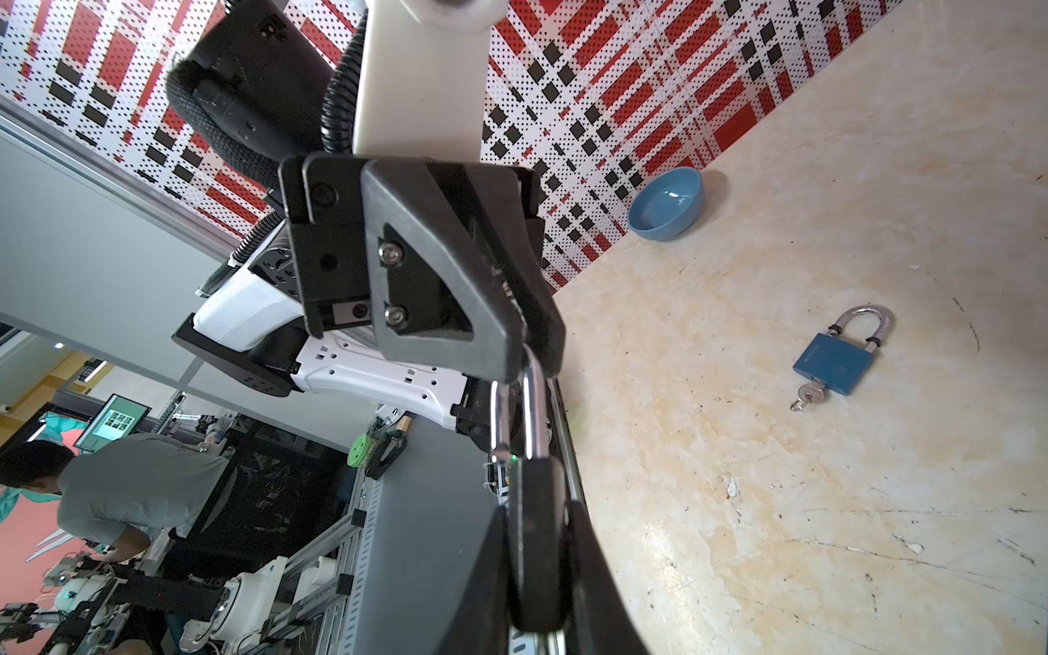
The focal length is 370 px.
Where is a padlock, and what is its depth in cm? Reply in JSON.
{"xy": [835, 362], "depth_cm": 32.2}
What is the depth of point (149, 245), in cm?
60.9
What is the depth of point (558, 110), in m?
0.572
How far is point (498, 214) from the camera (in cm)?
11.7
